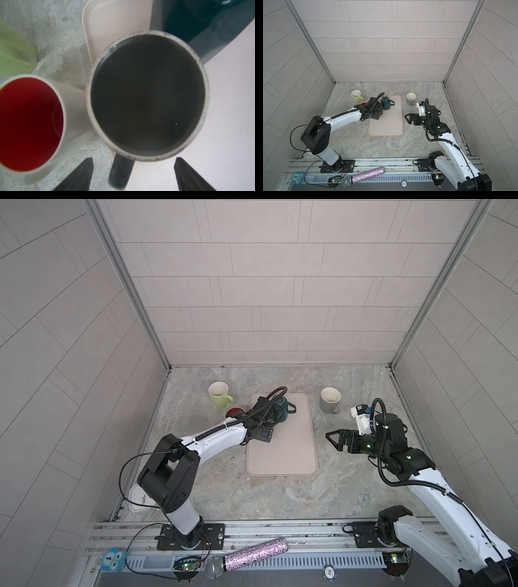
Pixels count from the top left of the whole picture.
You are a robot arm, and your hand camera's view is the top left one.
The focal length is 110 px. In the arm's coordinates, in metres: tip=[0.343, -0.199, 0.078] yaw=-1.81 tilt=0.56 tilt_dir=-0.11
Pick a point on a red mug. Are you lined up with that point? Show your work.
Red mug: at (24, 123)
Going straight down, the gripper lands at: (134, 160)
Offset right in the picture ~ -0.132 m
Offset up in the picture ~ 0.027 m
Picture right, in the arm's axes = (cos(yaw), sin(yaw)) = (cos(-1.81), sin(-1.81)) = (-0.237, -0.972)
Picture up, in the arm's axes = (-sin(yaw), cos(yaw)) = (0.972, -0.237)
Move = offset right * picture right + offset up * picture up = -0.132 * (-0.237, -0.972) + 0.027 * (0.972, -0.237) = (0.058, 0.122) m
New position = tip + move = (0.343, -0.199) + (0.058, 0.122) = (0.401, -0.077) m
Distance to move = sqrt(0.058**2 + 0.122**2) = 0.135 m
Lined up (within 0.02 m)? 0.135 >= 0.02, so no
